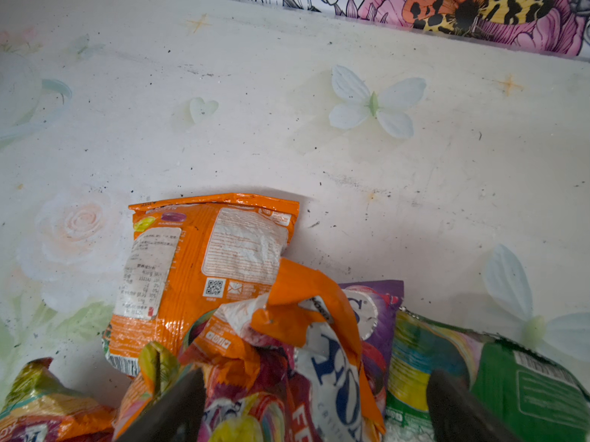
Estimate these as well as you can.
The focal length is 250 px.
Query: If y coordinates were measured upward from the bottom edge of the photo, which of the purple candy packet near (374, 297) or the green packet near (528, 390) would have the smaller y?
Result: The green packet.
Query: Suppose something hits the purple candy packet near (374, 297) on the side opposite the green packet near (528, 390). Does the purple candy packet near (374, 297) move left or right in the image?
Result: Right.
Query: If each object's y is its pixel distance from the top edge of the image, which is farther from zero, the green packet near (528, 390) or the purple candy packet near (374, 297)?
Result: The green packet.
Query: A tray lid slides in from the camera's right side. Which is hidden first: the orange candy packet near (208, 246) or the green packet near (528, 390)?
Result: The green packet.
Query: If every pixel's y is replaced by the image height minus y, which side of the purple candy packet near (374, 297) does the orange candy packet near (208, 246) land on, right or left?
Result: Left.
